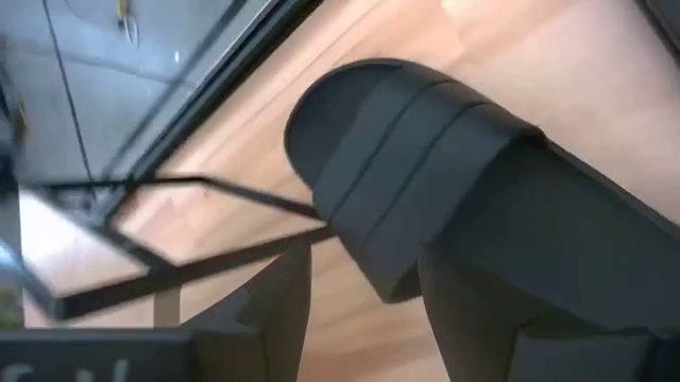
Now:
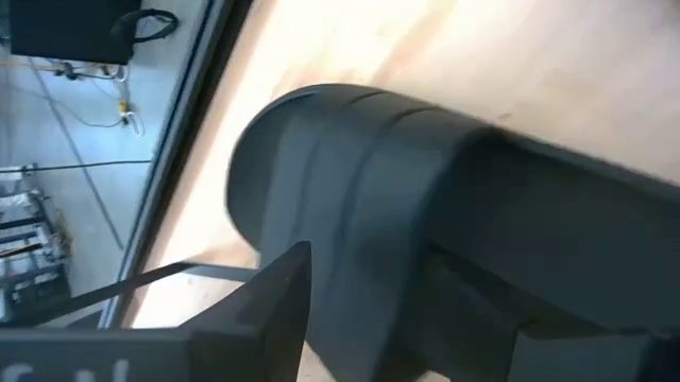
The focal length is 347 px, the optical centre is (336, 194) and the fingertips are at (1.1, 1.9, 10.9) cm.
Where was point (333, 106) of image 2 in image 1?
[416, 83]
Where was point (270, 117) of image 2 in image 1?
[356, 74]
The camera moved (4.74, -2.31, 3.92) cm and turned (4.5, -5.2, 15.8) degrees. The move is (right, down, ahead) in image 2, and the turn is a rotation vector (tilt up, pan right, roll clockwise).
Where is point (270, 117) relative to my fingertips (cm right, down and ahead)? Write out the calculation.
In image 1: (356, 74)
Lens distortion: small
Without the rotation = (356, 74) rotated by (-4.5, 5.2, -15.8) degrees = (357, 98)
Shift in x = 357 − 270 = 87 px
Pixels from centre = 357 − 336 = 21 px
Depth = (focal length × move right − pixels from centre × move ahead) ÷ shift = (347 × 4.74 − 21 × 3.92) ÷ 87 = (1644.78 − 82.32) ÷ 87 = 1562.46 ÷ 87 = 18.0 cm
Right of the camera = (x − centre x) × depth ÷ focal length = (270 − 336) × 18.0 ÷ 347 = -3.4 cm
Down from the camera = (y − centre y) × depth ÷ focal length = (117 − 194) × 18.0 ÷ 347 = -4.0 cm
Offset = (right, down, depth) − fingertips = (-3.4, -4.0, 18.0) − (1.1, 1.9, 10.9) = (-4.5, -5.9, 7.1) cm
Would the fingertips close on that exact spot? no
